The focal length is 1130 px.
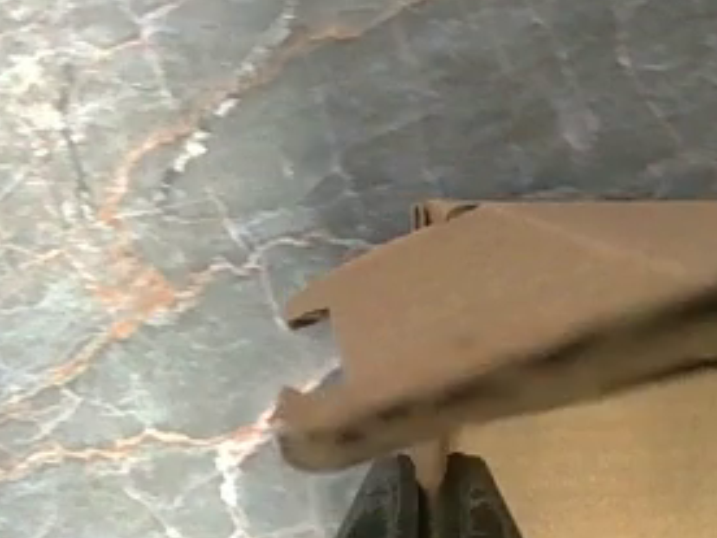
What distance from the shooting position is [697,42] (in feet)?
0.495

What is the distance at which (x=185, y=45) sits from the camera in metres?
0.150

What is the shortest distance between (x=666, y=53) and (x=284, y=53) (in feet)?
0.168

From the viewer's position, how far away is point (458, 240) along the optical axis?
0.488 ft

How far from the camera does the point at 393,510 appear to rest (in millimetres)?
120

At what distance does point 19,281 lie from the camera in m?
0.159

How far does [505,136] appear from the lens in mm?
154

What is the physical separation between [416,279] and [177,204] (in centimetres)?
3.5

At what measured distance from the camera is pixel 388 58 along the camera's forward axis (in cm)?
15.1

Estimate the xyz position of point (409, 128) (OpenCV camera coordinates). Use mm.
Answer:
(7, -19, 154)

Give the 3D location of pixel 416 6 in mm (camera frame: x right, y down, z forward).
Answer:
(8, -34, 149)

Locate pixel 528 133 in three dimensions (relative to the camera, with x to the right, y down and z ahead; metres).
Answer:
(0.024, -0.018, 0.154)

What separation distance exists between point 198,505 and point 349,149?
59 mm

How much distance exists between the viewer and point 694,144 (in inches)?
6.09

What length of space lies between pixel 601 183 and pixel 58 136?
0.074 m

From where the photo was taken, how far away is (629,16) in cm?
15.0
